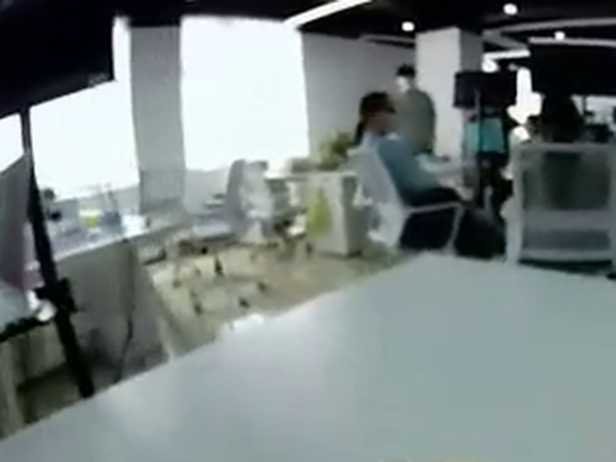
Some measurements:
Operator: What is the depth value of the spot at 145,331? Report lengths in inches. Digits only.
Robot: 90.2
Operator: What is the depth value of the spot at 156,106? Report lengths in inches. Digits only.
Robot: 181.9
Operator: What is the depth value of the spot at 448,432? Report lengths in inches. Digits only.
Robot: 15.8
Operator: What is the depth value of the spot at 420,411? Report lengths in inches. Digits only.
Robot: 17.6
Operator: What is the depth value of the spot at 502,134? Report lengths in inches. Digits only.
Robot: 140.1
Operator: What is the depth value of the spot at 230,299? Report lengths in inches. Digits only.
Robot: 130.6
